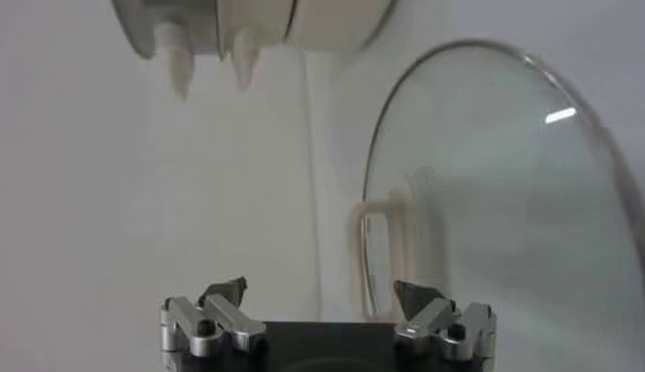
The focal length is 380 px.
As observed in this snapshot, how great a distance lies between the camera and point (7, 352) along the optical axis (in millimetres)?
528

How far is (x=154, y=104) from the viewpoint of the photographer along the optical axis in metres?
0.604

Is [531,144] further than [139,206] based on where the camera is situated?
No

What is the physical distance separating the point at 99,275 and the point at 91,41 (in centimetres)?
36.9

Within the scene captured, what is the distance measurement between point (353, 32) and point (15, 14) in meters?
0.565

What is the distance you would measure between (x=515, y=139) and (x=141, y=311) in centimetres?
57.7

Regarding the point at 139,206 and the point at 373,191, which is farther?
the point at 139,206

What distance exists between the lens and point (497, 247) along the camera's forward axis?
0.757 ft

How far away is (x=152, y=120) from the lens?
1.975ft

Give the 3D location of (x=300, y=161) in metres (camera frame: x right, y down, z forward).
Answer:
(-0.039, -0.042, 0.656)

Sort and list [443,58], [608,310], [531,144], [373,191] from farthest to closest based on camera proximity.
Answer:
[373,191], [443,58], [531,144], [608,310]

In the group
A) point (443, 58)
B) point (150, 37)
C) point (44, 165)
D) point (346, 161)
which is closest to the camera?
point (443, 58)

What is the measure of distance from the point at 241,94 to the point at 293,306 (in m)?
0.369

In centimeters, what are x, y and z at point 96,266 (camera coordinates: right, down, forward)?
(-34.9, 12.3, 56.5)

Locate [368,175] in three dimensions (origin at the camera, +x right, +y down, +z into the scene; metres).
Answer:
(0.048, -0.011, 0.406)

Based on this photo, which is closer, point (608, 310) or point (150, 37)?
point (608, 310)

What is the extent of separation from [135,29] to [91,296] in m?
0.449

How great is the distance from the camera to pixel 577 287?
0.182 m

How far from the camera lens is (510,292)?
8.77 inches

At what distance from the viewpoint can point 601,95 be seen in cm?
16.6

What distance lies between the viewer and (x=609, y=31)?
0.529 ft

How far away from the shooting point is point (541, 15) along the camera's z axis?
0.191 meters

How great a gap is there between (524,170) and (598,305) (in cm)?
7.2
